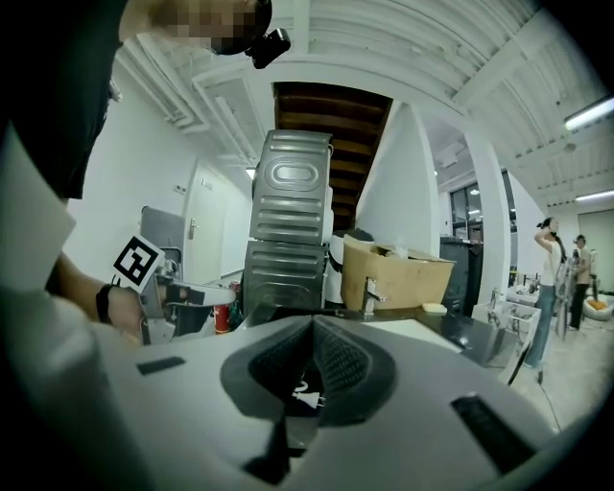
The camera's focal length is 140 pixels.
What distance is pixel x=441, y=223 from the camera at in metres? The distance from the camera to pixel x=441, y=223 is 4.28 m.
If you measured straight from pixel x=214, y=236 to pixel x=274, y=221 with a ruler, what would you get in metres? Pixel x=274, y=221 lies at a distance from pixel x=214, y=236 of about 2.34 m.
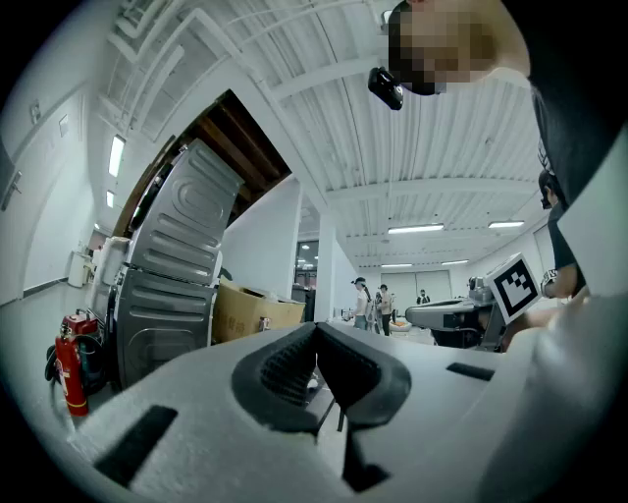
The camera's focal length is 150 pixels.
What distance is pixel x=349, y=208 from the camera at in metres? The distance from the camera to pixel x=349, y=208 is 2.86 m.
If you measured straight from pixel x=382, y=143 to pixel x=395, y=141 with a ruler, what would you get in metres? Pixel x=395, y=141 lies at a distance from pixel x=382, y=143 of about 0.18 m.
